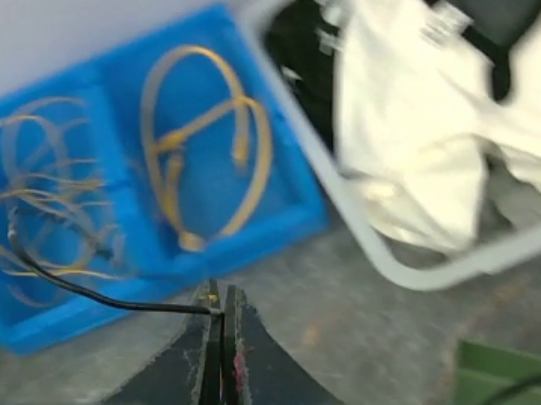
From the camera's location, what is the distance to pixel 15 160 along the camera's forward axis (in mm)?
590

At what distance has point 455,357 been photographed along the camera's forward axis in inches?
17.76

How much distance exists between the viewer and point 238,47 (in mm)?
548

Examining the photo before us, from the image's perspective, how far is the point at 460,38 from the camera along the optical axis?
44.0 cm

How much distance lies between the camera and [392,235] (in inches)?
18.88

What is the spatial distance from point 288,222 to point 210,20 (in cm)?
22.3

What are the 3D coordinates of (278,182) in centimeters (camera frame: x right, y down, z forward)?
(0.6, -1.7, 52.1)

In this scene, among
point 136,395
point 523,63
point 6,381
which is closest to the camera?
point 136,395

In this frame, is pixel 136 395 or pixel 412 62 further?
pixel 412 62

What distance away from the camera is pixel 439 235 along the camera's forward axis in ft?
1.496

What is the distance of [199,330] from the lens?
0.362 ft

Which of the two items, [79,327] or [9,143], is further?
[9,143]

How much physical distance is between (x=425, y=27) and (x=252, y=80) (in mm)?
157

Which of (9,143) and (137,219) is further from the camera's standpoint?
(9,143)

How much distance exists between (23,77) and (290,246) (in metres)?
0.335

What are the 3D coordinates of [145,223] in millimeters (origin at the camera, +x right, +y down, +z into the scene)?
(-102, 17, 474)

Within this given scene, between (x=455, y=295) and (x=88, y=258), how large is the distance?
0.347 metres

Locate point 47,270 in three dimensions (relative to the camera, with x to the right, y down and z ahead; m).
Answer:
(-0.218, 0.066, 0.562)

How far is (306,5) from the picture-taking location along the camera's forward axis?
577 mm

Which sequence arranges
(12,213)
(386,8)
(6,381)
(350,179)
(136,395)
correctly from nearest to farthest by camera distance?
(136,395), (386,8), (350,179), (6,381), (12,213)

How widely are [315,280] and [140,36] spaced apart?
0.295m

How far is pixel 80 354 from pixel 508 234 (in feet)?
1.254

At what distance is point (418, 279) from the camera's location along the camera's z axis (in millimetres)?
400
